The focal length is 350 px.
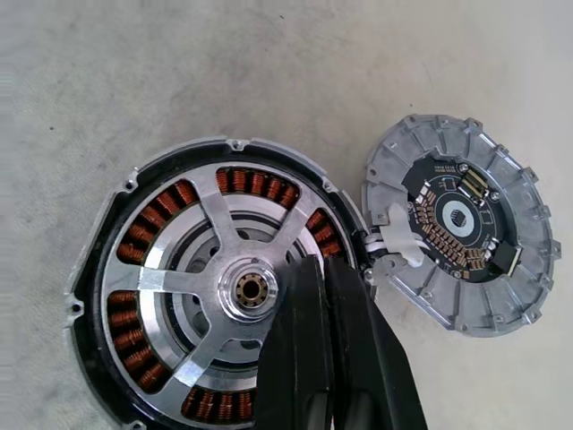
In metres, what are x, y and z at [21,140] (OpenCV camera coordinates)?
(-0.086, -0.025, 0.115)

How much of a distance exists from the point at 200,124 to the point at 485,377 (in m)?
0.175

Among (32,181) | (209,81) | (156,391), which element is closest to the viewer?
(156,391)

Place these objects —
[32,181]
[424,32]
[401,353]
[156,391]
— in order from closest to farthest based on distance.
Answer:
[401,353] < [156,391] < [32,181] < [424,32]

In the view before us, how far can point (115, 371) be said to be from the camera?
0.286 ft

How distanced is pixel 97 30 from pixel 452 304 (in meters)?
0.167

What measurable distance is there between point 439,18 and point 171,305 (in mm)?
227

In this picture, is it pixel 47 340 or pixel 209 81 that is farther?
pixel 209 81

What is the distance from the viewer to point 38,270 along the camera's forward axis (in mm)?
110

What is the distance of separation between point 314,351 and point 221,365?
0.043 m

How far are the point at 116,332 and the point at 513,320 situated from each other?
0.439ft

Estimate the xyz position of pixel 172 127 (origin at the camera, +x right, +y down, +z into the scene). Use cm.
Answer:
(-4.2, -3.4, 13.6)

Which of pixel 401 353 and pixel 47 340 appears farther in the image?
pixel 47 340

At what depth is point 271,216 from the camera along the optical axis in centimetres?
10.2

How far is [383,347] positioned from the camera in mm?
65

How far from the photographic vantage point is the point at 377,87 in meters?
0.183

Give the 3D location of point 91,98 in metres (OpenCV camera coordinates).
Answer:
(-0.069, -0.042, 0.127)

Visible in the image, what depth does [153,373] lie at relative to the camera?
9.1 cm

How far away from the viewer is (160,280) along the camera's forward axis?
9.3 centimetres

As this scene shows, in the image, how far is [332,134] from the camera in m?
0.164

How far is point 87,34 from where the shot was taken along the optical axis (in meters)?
0.130
